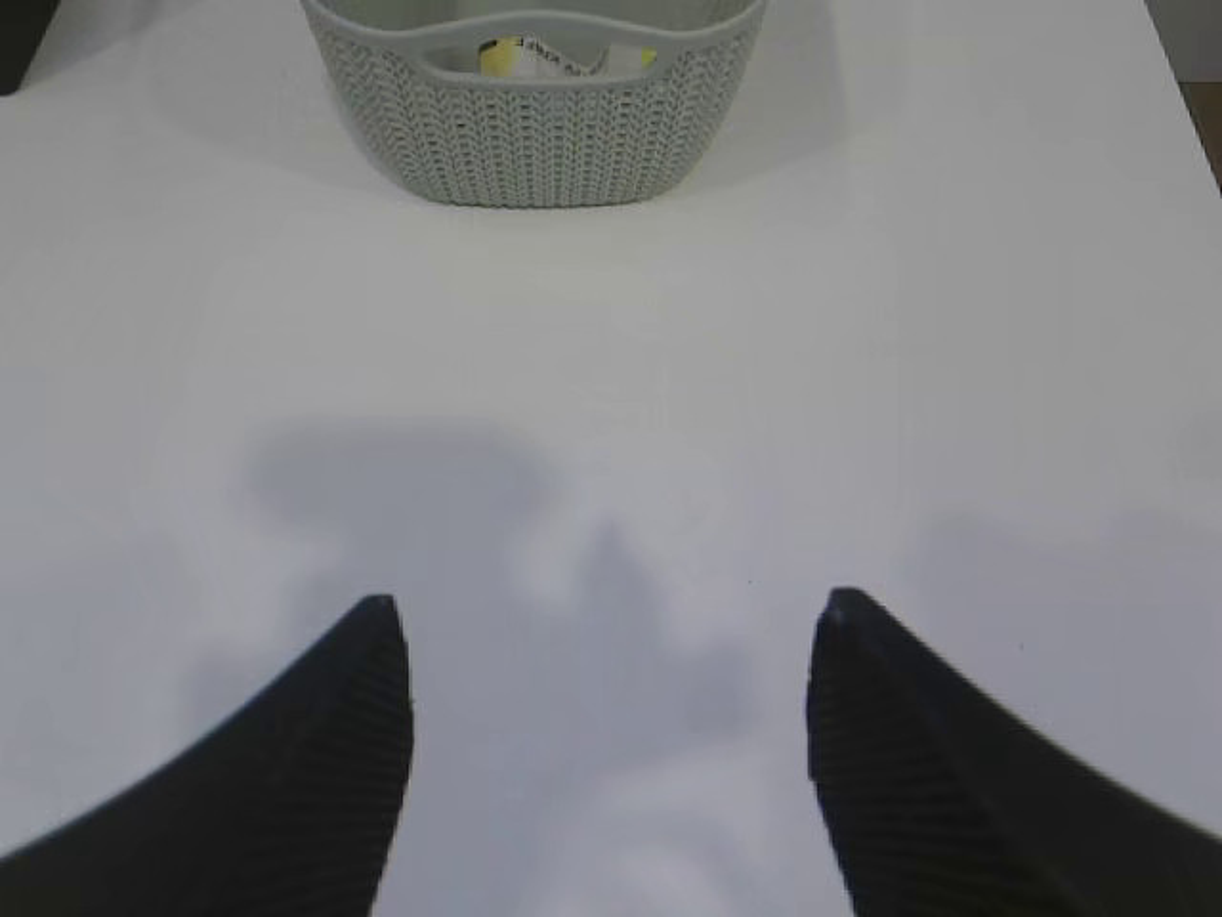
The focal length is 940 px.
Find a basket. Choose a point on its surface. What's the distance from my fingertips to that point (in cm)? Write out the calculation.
Where the fingertips would meet: pixel (605, 619), depth ≈ 12.1 cm
Basket: pixel (464, 138), depth ≈ 31.2 cm
Forward = object depth − fingertip depth = 31.2 − 12.1 = 19.1 cm
Right of the fingertips ≈ -4.9 cm
Down from the fingertips ≈ -11.9 cm
Straight-line distance = √(forward² + right² + down²) = √(19.1² + (-4.9)² + (-11.9)²) = 23.0 cm
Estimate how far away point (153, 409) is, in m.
0.315
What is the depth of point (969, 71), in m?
0.403
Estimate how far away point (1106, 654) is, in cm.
29.3
